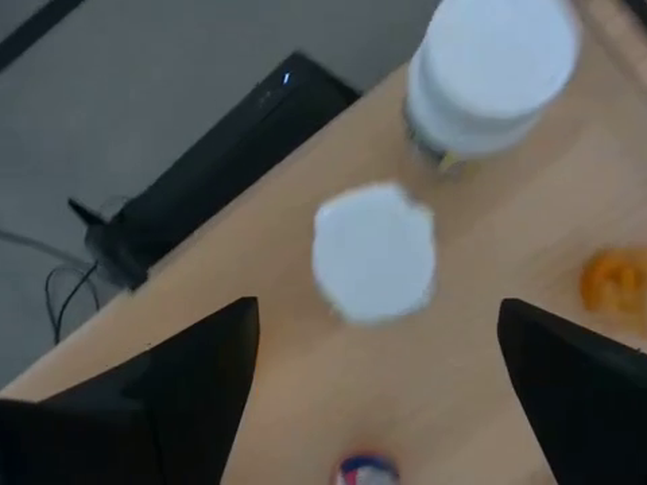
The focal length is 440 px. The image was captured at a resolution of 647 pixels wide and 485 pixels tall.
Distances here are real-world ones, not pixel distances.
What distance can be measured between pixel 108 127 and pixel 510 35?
1.355 metres

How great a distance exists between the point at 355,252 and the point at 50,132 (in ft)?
4.741

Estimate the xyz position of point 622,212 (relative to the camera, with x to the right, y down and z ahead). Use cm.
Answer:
(14.6, -1.5, 20.3)

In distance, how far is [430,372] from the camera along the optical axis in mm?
215

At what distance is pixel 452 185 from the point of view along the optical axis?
0.213 meters

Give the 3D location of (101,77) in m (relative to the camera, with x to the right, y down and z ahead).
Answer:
(-0.630, -0.471, 1.276)

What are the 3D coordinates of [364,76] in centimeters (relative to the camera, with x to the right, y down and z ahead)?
(11.2, -44.8, 117.3)

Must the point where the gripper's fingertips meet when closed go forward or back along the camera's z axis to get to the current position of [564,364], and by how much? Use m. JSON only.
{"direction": "back", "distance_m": 0.030}

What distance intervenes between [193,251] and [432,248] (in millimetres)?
139

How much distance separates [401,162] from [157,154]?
1172 millimetres

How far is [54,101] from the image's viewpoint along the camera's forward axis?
1297 mm

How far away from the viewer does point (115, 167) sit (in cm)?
127.1

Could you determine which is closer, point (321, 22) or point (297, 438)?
point (297, 438)

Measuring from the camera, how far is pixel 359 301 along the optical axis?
0.136 m

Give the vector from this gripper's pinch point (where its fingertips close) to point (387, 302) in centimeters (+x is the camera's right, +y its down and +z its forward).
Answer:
(0.4, -0.1, 2.7)

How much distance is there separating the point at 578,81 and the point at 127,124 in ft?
4.211

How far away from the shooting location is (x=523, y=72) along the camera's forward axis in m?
0.123

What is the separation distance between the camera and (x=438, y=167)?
0.700ft

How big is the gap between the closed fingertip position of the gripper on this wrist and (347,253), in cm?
3.3

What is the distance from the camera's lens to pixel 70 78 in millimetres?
1289

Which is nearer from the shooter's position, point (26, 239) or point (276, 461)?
point (276, 461)

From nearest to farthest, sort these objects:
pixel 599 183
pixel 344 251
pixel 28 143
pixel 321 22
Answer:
pixel 344 251
pixel 599 183
pixel 321 22
pixel 28 143

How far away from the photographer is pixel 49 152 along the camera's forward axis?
51.15 inches

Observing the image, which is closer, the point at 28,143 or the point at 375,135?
the point at 375,135

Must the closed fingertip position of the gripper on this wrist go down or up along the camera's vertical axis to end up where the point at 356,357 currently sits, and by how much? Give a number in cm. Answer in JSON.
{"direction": "down", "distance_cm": 3.8}

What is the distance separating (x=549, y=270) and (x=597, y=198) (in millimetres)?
42

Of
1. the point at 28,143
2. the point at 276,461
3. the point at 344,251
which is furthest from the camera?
the point at 28,143
